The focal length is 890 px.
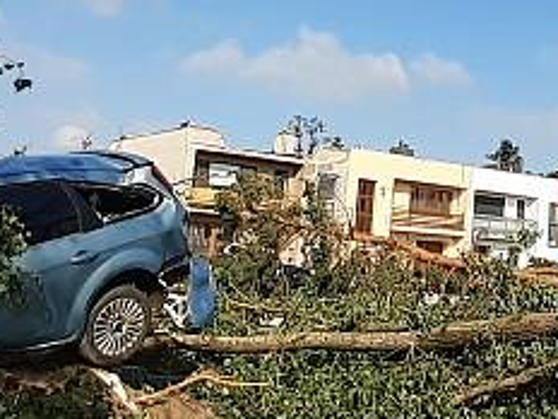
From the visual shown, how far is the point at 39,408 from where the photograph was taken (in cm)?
582

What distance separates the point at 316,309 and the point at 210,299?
4.17 ft

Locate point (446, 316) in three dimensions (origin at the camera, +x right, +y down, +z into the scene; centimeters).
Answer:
(140, 88, 728)

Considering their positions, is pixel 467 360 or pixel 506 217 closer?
pixel 467 360

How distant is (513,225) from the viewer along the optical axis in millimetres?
45289

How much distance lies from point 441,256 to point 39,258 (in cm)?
445

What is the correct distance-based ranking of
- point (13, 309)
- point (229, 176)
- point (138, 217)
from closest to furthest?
point (13, 309), point (138, 217), point (229, 176)

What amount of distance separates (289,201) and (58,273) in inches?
266

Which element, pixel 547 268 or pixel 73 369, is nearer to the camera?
pixel 73 369

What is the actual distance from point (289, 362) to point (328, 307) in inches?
57.9

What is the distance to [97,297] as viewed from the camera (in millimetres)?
7084

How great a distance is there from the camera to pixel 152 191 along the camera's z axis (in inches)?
310

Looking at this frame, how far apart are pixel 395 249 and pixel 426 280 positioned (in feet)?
4.65

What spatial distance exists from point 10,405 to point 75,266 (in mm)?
1342

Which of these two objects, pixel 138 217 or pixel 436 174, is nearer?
pixel 138 217

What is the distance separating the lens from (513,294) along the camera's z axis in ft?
24.6

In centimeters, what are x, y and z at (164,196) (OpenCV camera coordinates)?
(-96, -13, 802)

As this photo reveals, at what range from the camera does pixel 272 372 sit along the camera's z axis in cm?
750

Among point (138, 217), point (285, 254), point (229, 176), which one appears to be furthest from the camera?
point (229, 176)

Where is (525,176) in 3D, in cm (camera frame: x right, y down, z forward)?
(1336, -173, 4658)

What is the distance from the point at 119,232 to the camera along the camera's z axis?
7299 mm

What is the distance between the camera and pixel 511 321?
262 inches

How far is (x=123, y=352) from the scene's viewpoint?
7233 millimetres
